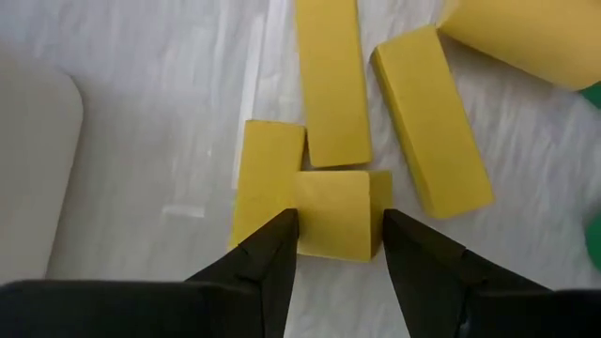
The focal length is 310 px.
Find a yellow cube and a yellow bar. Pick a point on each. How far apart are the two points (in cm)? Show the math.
Yellow cube: at (343, 198), depth ≈ 10.1 cm
Yellow bar: at (408, 59), depth ≈ 11.3 cm
Difference across the image ≈ 5.7 cm
Depth difference = 11.3 - 10.1 = 1.2 cm
Total distance = √(difference across the image² + depth difference²) = √(5.7² + 1.2²) = 5.8 cm
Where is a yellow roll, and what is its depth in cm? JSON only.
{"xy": [539, 34], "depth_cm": 10.5}
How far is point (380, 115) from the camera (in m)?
0.129
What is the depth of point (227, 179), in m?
0.132
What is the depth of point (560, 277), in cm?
13.0
